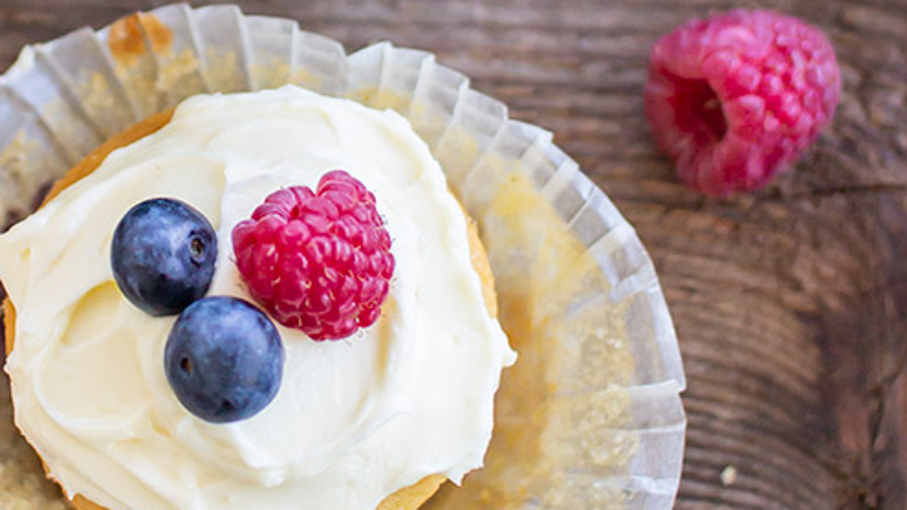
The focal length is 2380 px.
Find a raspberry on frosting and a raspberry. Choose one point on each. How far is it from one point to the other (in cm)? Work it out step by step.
Raspberry on frosting: at (317, 257), depth ≈ 27.7 cm
Raspberry: at (739, 96), depth ≈ 33.3 cm
Difference across the image ≈ 6.2 cm
Depth difference = 33.3 - 27.7 = 5.6 cm
Total distance = sqrt(difference across the image^2 + depth difference^2) = sqrt(6.2^2 + 5.6^2) = 8.4 cm
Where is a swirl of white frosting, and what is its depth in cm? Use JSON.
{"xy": [325, 386], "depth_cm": 29.3}
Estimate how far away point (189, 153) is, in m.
0.30
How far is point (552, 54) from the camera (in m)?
0.35
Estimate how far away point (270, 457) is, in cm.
29.1
